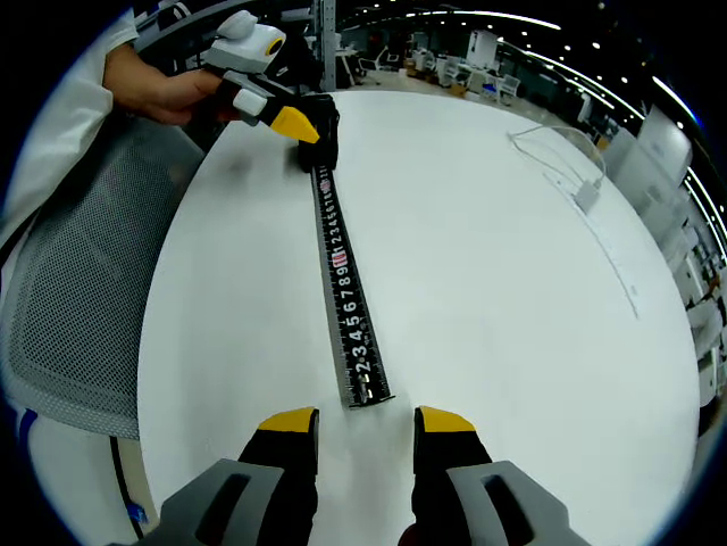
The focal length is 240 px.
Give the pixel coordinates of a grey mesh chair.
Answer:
(80,307)

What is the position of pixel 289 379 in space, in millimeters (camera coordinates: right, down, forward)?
(-49, 57, 138)

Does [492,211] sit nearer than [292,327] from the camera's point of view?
No

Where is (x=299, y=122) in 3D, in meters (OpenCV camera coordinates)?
(-0.065, -0.162, 0.187)

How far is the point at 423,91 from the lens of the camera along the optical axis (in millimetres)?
2380

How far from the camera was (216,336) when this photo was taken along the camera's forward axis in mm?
147

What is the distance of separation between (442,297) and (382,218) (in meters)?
0.089

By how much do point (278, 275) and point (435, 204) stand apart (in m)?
0.165

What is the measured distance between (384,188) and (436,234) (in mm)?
77

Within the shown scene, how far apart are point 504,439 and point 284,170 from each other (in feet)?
1.099

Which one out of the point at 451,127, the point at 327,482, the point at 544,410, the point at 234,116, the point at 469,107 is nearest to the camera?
the point at 327,482

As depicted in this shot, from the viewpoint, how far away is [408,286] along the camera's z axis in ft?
0.579

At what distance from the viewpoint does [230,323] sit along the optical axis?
0.501 ft

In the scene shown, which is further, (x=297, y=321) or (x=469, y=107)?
(x=469, y=107)

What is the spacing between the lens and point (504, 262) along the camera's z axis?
0.642 feet

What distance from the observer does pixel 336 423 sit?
0.127 metres

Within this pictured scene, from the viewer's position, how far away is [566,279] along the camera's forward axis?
0.194 metres

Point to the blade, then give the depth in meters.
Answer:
(345, 283), 0.165 meters

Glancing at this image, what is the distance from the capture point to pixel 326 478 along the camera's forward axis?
0.356 ft
